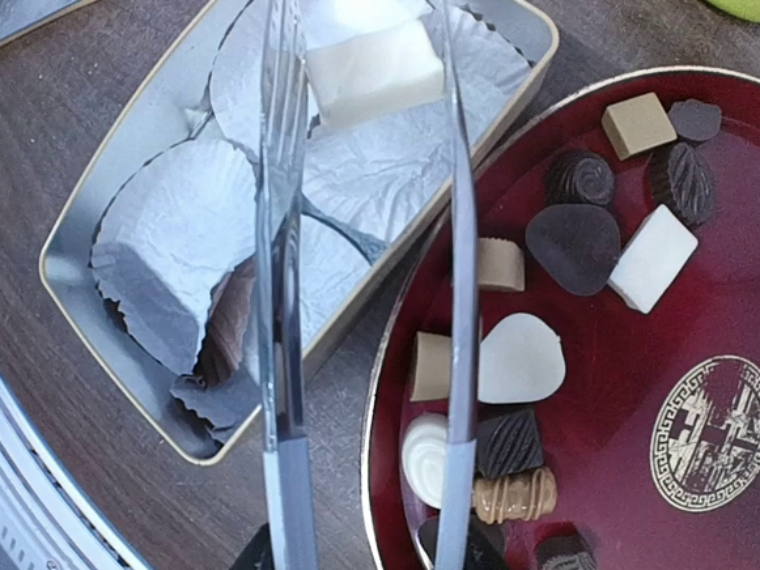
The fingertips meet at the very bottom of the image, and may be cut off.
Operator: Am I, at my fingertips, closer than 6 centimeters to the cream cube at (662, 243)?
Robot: No
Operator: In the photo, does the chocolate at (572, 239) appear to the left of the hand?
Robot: No
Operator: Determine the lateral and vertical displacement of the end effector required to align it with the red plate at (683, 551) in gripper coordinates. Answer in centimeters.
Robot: 14.4 centimeters to the right and 7.3 centimeters down
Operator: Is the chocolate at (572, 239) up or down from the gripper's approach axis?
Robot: Up
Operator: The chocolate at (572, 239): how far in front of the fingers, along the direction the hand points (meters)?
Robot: 0.074 meters
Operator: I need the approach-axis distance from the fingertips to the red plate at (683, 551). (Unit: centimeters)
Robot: 2.4 centimeters
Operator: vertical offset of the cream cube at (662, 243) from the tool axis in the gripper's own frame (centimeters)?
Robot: 5.4 centimeters up
